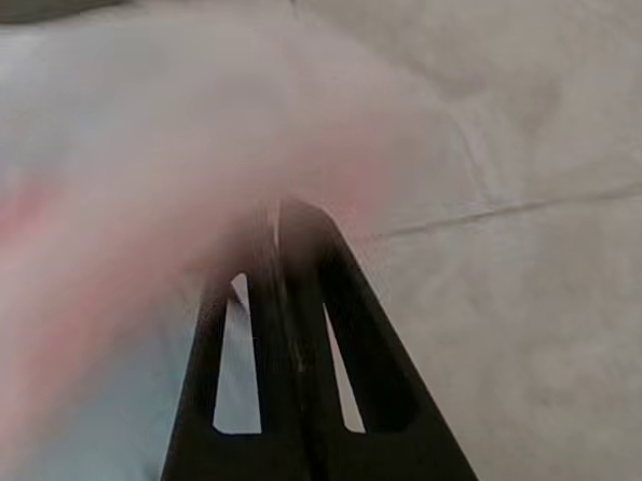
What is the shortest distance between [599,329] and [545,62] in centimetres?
16.8

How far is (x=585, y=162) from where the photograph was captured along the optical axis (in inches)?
16.58

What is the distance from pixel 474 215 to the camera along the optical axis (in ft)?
1.42

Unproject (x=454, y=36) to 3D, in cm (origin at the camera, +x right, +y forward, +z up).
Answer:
(7.2, 40.0, 11.4)

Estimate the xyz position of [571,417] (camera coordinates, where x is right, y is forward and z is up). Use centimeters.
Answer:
(16.0, 47.5, -11.5)

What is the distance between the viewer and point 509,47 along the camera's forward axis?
40.1 cm

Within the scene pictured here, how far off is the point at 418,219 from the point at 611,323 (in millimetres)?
135

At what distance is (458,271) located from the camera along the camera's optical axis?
446mm

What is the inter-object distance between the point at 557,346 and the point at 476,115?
0.16m

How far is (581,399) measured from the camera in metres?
0.47

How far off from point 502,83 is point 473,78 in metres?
0.02

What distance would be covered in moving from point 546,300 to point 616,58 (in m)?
0.14

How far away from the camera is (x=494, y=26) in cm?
39.7

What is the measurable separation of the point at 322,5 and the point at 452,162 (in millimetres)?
118

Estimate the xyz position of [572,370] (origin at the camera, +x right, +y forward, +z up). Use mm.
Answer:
(156, 464, -82)

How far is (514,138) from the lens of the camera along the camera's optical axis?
0.42m

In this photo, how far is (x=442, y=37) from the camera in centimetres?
40.1

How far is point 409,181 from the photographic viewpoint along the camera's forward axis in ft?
1.41
